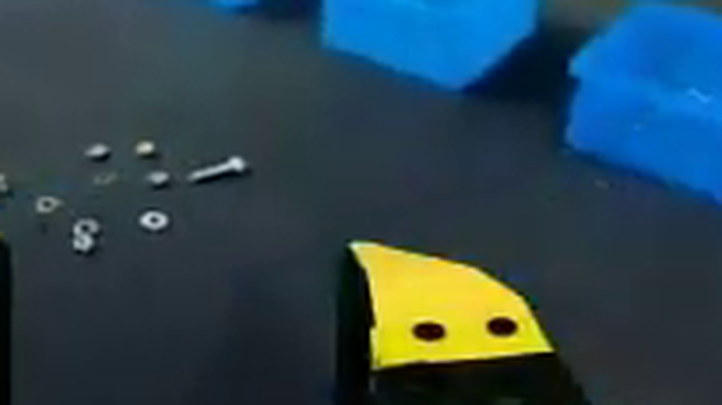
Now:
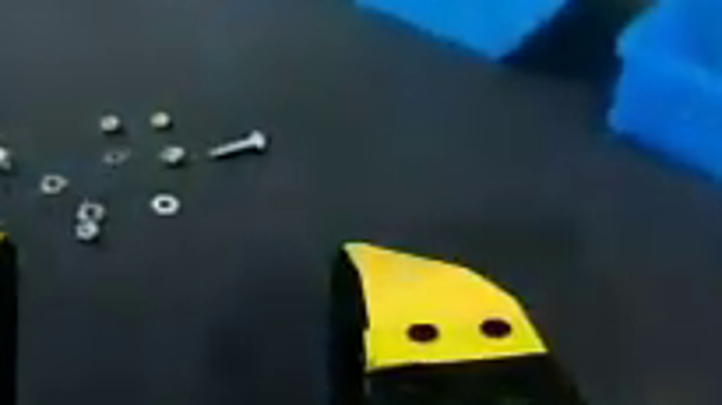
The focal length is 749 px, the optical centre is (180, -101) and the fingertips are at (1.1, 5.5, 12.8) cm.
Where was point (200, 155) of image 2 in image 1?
[183, 178]
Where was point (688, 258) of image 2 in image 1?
[648, 257]
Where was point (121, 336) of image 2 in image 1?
[118, 337]
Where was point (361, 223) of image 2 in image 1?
[337, 236]
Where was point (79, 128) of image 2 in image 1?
[68, 155]
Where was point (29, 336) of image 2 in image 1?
[23, 343]
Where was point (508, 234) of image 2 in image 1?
[484, 244]
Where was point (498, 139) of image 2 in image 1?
[461, 160]
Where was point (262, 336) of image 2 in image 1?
[252, 345]
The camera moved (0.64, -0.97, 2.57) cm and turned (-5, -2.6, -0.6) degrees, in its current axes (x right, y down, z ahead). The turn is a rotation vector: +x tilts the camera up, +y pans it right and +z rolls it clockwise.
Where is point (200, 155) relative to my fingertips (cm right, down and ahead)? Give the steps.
In image 1: (183, 178)
Lens distortion: too large to triangulate
Estimated depth ≈ 30.9 cm
Right of the camera ≈ 0.9 cm
Down from the camera ≈ 11.0 cm
Offset = (right, down, depth) - fingertips = (0.9, 11.0, 30.9) - (1.1, 5.5, 12.8) = (-0.2, 5.5, 18.1) cm
Would closing now pinch that exact spot? no
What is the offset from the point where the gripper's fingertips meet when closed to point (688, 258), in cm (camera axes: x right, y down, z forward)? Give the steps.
In image 1: (648, 257)
Lens distortion: too large to triangulate
Estimated depth ≈ 22.8 cm
Right of the camera ≈ 20.8 cm
Down from the camera ≈ 14.7 cm
Offset = (right, down, depth) - fingertips = (20.8, 14.7, 22.8) - (1.1, 5.5, 12.8) = (19.7, 9.2, 10.0) cm
Would closing now pinch that exact spot? no
